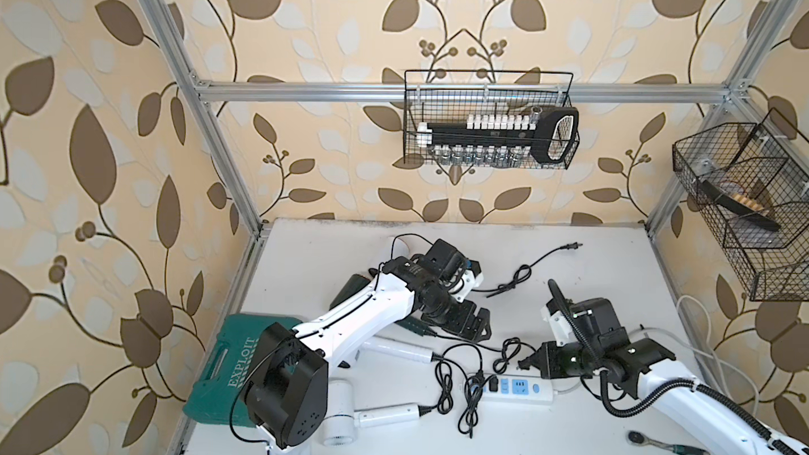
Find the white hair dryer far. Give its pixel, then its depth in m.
(523, 273), 1.110 m
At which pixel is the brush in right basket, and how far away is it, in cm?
(760, 216), 76.7 cm
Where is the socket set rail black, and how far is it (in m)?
(549, 133), 0.849 m
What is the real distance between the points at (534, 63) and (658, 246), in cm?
68.0
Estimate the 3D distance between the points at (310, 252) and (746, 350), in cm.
108.8
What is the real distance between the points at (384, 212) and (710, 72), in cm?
85.2
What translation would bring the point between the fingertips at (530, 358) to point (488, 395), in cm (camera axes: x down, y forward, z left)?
8.4, 2.8, 8.1
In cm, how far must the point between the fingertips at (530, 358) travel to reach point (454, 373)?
17.9
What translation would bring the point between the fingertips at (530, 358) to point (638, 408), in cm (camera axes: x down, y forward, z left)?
-0.6, -31.4, -6.1
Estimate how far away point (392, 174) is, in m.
1.131
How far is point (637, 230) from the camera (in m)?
1.235
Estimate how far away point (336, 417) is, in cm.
82.1
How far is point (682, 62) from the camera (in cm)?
90.3
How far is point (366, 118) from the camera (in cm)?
100.9
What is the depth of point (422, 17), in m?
0.832
